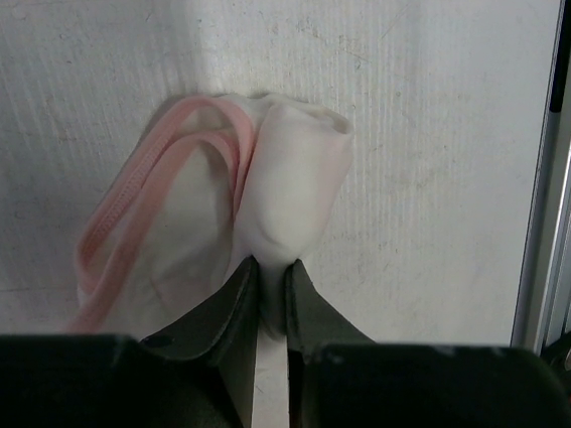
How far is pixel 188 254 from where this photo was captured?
0.147 metres

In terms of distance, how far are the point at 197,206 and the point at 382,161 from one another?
0.089 m

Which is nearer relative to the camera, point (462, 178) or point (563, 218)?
point (462, 178)

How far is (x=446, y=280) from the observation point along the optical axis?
0.237 m

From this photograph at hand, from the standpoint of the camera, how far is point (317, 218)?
0.465 feet

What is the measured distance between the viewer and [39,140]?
0.379 ft

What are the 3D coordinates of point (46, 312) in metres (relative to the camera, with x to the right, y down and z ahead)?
(-0.079, 0.033, 0.130)

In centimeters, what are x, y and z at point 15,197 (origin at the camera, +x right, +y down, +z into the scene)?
(-8.0, -0.5, 11.7)

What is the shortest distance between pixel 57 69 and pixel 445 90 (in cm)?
16.4

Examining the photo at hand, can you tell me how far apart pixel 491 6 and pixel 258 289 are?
6.98 inches

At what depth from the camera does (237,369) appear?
0.087 meters

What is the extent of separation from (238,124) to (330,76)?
0.049 m

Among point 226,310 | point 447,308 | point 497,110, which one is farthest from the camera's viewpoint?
point 447,308

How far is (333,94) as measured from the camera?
161 millimetres

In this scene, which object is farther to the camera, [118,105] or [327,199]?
[327,199]

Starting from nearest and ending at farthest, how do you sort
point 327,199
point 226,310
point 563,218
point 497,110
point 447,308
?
point 226,310
point 327,199
point 497,110
point 447,308
point 563,218

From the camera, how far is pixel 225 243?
0.152 m

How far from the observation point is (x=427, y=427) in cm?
2.8

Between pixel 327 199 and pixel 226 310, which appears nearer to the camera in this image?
pixel 226 310

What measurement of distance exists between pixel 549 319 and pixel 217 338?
34.3 cm

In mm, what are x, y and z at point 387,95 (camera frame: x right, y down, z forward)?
(45, -52, 175)

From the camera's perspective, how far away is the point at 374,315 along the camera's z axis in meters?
0.213

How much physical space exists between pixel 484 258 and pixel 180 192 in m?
0.202
